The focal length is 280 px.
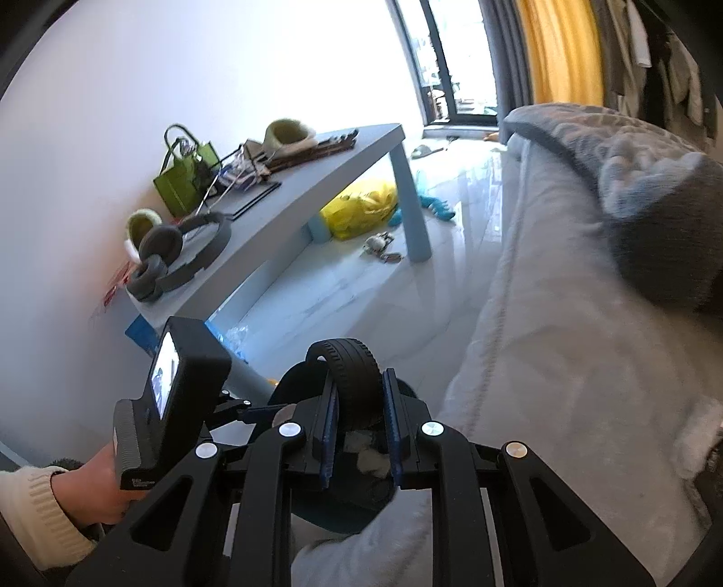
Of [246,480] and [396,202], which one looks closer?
[246,480]

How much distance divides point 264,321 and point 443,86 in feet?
6.704

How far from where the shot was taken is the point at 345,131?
2.070 ft

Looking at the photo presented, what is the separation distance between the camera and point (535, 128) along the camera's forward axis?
0.376m

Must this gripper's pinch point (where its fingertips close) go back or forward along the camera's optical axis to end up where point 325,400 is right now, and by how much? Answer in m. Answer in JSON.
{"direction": "back", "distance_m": 0.035}

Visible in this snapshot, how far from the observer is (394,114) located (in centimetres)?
149.3

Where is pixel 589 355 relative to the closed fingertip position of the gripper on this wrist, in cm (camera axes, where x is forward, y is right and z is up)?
(1.3, 15.7, 0.2)

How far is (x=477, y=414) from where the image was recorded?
6.30 inches

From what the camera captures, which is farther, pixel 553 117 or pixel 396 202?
pixel 396 202

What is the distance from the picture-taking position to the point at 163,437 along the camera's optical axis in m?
0.110

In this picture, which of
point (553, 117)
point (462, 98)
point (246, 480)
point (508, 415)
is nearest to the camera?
point (246, 480)

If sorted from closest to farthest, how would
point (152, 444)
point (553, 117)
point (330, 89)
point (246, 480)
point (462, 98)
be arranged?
point (246, 480)
point (152, 444)
point (553, 117)
point (330, 89)
point (462, 98)

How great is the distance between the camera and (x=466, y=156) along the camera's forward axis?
4.589ft

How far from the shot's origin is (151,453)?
0.109 metres

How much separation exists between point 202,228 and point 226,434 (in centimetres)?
55.6

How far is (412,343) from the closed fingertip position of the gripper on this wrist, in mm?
596

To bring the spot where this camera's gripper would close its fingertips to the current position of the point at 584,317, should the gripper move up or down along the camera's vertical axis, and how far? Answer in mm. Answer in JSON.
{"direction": "up", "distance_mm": 27}

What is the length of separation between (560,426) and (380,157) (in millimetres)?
597

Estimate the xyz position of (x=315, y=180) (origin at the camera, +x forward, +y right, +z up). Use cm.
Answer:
(45.1, -8.1, 21.9)

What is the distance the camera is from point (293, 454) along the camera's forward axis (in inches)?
2.74

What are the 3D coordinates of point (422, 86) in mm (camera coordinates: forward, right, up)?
(1585, 462, 1658)

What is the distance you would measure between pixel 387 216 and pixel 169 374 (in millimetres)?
1071

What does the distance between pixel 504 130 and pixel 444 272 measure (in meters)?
1.253

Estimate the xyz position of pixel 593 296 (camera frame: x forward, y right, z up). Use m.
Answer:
(0.169, 0.191, 0.007)

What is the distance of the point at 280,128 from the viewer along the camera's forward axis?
55.6 cm

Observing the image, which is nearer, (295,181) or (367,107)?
(295,181)

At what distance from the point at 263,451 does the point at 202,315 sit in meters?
0.330
